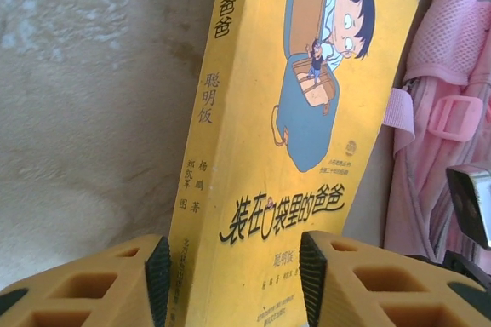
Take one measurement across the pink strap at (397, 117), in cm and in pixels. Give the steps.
Actual size ~ 4.9 cm
Edge pixels: (397, 88), (399, 149)
Size in the image = sqrt((399 - 397)**2 + (149 - 88)**2) = 61 px
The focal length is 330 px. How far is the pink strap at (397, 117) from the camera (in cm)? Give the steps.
Depth = focal length * actual size / size in the image = 330 * 4.9 / 61 = 26.5 cm
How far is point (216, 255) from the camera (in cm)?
9.9
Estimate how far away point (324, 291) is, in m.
0.073
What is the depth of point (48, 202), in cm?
10.9
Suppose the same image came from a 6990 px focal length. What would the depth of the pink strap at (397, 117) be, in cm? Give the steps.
Depth = focal length * actual size / size in the image = 6990 * 4.9 / 61 = 561.5 cm
